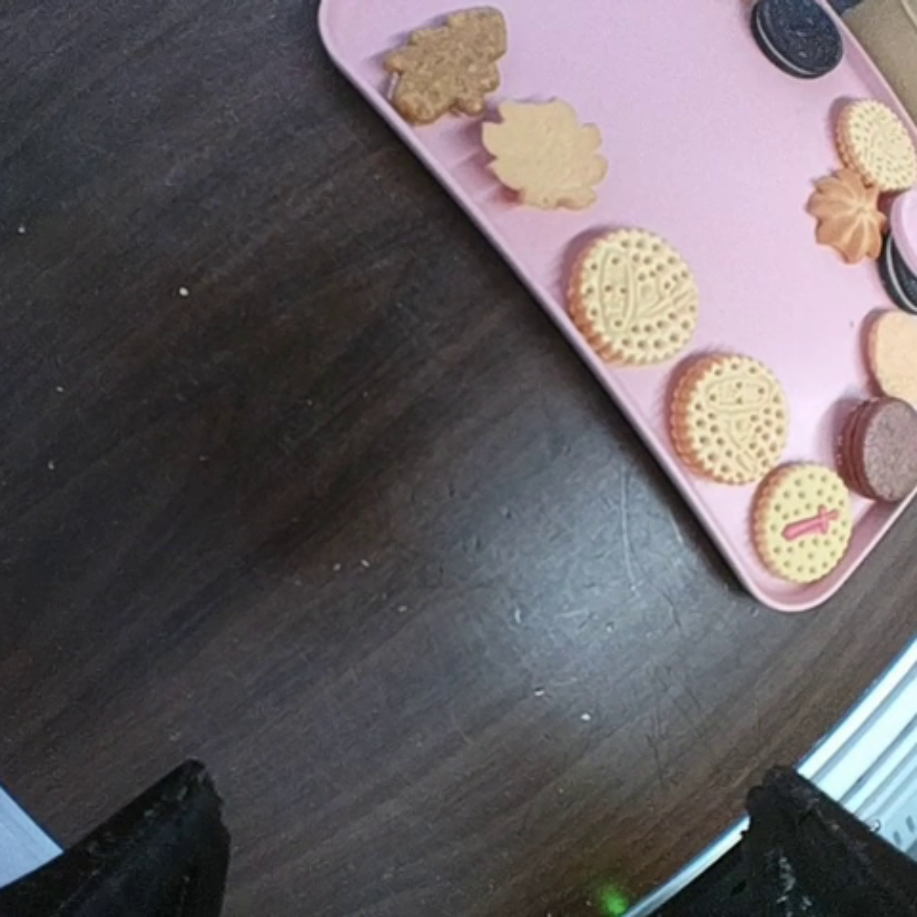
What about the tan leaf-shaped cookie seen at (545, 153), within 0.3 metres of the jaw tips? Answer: Yes.
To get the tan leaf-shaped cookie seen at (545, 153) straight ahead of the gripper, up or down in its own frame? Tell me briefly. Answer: The gripper should go up.
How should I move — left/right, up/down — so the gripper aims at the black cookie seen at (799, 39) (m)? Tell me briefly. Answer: Slide 0.139 metres to the right and 0.176 metres up.
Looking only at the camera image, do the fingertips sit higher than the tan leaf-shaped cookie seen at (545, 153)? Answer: No.
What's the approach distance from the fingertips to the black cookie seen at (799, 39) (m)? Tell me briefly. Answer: 0.216 metres in the pointing direction.
